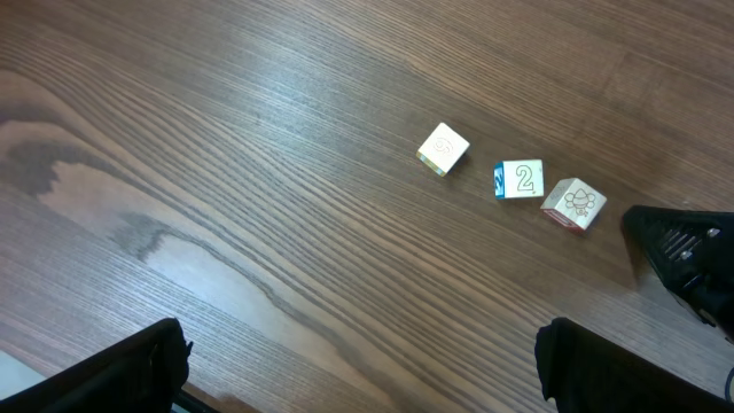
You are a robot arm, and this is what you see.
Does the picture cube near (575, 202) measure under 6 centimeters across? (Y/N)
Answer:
Y
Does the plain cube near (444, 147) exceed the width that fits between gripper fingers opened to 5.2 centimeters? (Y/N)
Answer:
N
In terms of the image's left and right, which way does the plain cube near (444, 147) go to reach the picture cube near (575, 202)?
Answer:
right
